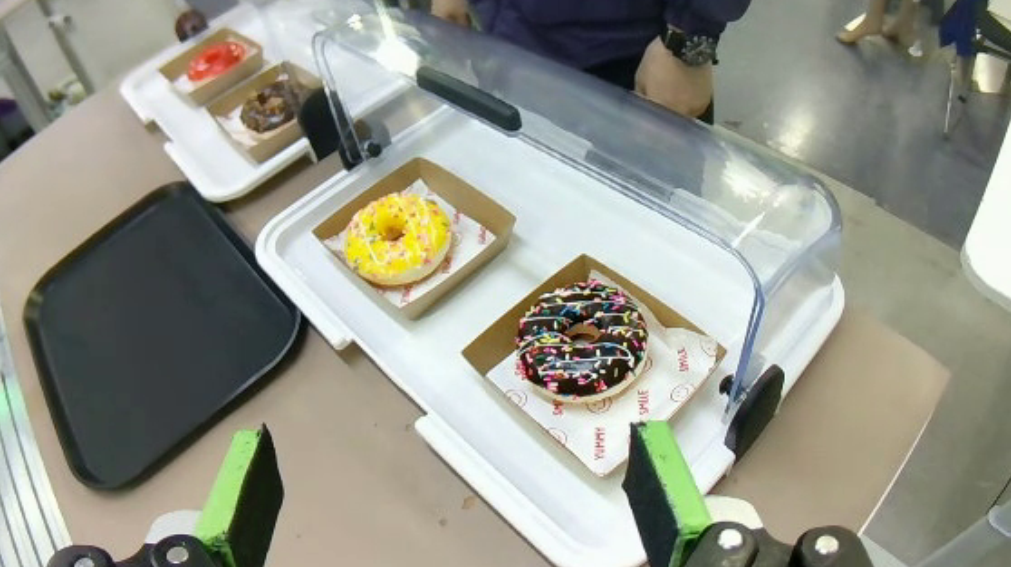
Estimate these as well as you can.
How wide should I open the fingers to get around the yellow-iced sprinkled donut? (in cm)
9.4cm
